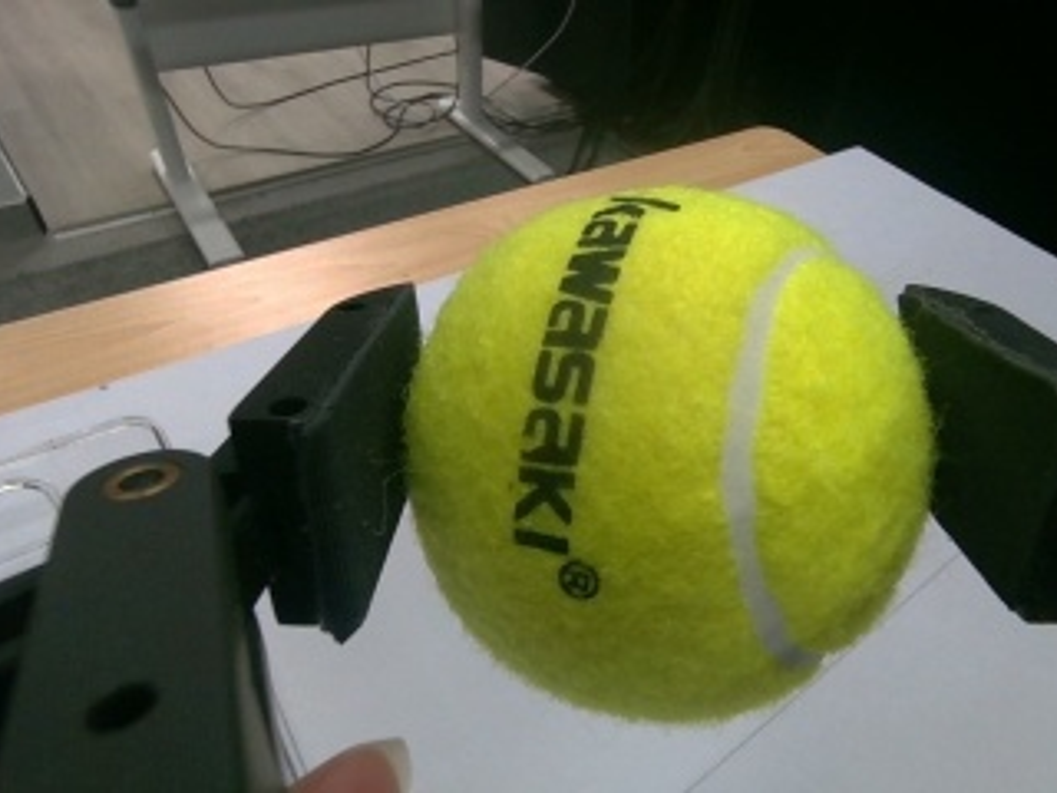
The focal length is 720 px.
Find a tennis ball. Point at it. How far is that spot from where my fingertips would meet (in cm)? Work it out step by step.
Where the fingertips would meet: at (642, 365), depth ≈ 10.8 cm
Tennis ball: at (672, 421), depth ≈ 7.6 cm
Ahead = object depth - fingertip depth = 7.6 - 10.8 = -3.2 cm
Right of the fingertips ≈ 0.2 cm
Down from the fingertips ≈ 0.7 cm
Distance = √(ahead² + right² + down²) = √((-3.2)² + 0.2² + 0.7²) = 3.3 cm
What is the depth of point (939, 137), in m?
1.29
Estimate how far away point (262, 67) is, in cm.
217.7
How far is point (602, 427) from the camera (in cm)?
7.7
